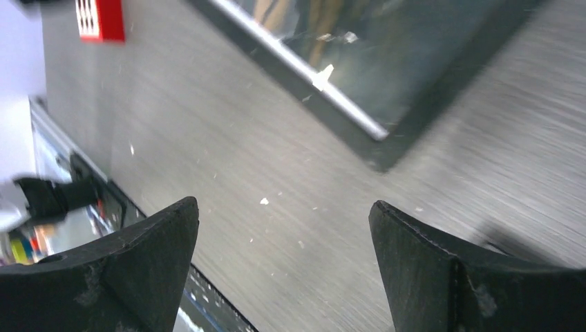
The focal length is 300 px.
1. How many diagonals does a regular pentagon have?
Five diagonals
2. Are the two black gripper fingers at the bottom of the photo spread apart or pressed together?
Spread apart, so open
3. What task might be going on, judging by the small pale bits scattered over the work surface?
Possibly clearing up scraps
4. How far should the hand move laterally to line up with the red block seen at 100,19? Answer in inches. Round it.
left 10 in
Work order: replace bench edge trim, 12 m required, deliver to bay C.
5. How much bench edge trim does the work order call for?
The work order calls for 12 m of bench edge trim.
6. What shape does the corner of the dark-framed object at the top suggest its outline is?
Rectangle
